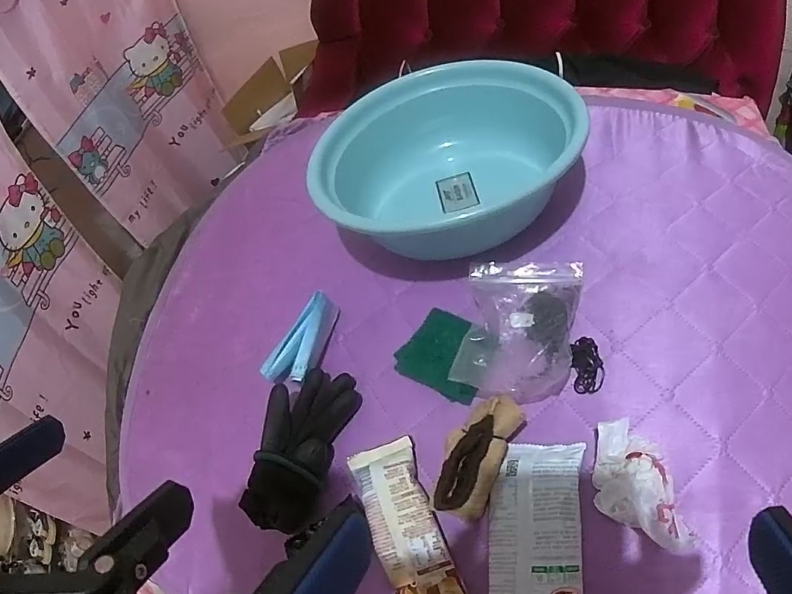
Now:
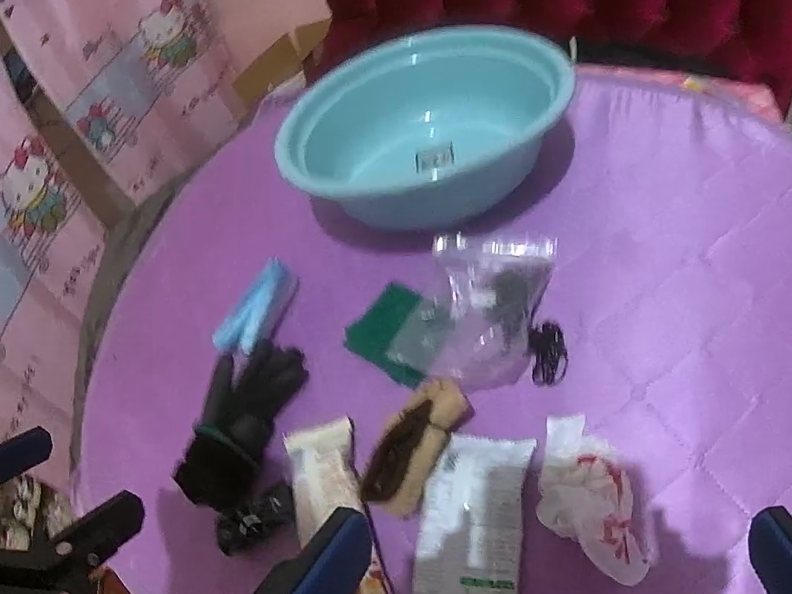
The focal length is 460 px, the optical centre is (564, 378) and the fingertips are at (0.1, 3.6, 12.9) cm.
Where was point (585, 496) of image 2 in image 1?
[636, 487]
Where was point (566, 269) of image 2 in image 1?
[593, 288]
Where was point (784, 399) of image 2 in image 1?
[791, 390]
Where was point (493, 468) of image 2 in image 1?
[550, 469]
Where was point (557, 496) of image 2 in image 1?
[612, 489]
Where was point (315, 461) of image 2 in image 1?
[383, 477]
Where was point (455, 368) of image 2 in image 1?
[509, 384]
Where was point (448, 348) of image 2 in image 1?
[500, 367]
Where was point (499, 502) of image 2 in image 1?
[560, 498]
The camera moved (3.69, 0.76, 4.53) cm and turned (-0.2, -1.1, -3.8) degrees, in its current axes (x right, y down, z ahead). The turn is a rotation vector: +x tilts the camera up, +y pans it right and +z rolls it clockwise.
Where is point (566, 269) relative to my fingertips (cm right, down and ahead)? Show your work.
Same point in image 1: (593, 288)
Lens distortion: small
Without the rotation = (593, 288) rotated by (0.2, 1.1, 3.8) degrees = (608, 289)
Parallax in x = 608 - 566 = 42 px
Pixels from centre = 608 - 564 = 44 px
Depth = (focal length · move right - pixels from centre · move ahead) / parallax = (460 · 3.69 - 44 · 4.53) / 42 = (1697.4 - 199.32) / 42 = 1498.08 / 42 = 35.7 cm
Right of the camera = (x - centre x) · depth / focal length = (566 - 564) · 35.7 / 460 = 0.2 cm
Down from the camera = (y - centre y) · depth / focal length = (269 - 378) · 35.7 / 460 = -8.5 cm
Offset = (right, down, depth) - fingertips = (0.2, -8.5, 35.7) - (0.1, 3.6, 12.9) = (0.1, -12.1, 22.8) cm
Between the fingers? no
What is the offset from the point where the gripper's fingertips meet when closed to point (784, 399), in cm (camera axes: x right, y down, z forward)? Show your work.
Same point in image 1: (791, 390)
Lens distortion: too large to triangulate
Estimated depth ≈ 30.0 cm
Right of the camera ≈ 15.7 cm
Down from the camera ≈ 1.5 cm
Offset = (right, down, depth) - fingertips = (15.7, 1.5, 30.0) - (0.1, 3.6, 12.9) = (15.6, -2.1, 17.1) cm
Between the fingers? no
